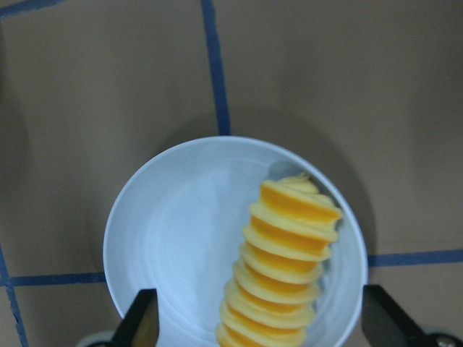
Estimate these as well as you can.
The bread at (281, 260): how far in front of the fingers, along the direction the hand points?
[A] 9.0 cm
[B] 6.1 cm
[B]
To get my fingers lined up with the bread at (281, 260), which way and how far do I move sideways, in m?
right by 0.020 m
